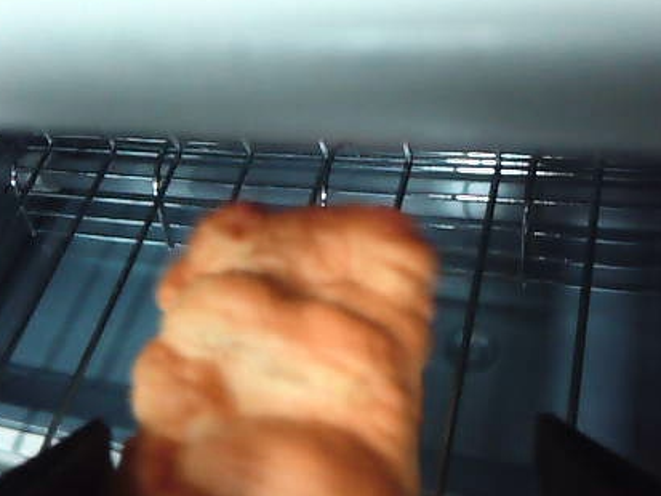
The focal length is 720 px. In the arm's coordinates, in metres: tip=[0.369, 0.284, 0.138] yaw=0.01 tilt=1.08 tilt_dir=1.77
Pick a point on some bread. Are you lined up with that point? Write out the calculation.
Bread: pixel (285, 429)
Going straight down, the gripper lands at: (327, 441)
Error right in the picture ≈ -0.003 m
Error up in the picture ≈ -0.002 m
Picture right, in the arm's axes = (cos(yaw), sin(yaw)) = (cos(0.01), sin(0.01)) = (1.000, 0.010)
Picture up, in the arm's axes = (-sin(yaw), cos(yaw)) = (-0.010, 1.000)
Move = error right × picture right + error up × picture up = -0.003 × (1.000, 0.010) + (-0.002) × (-0.010, 1.000) = (-0.003, -0.002) m
New position = tip + move = (0.369, 0.284) + (-0.003, -0.002) = (0.366, 0.282) m
Length of the move = √((-0.003)² + (-0.002)²) = 0.004 m
Lined up (within 0.02 m)? 0.004 < 0.02, so yes
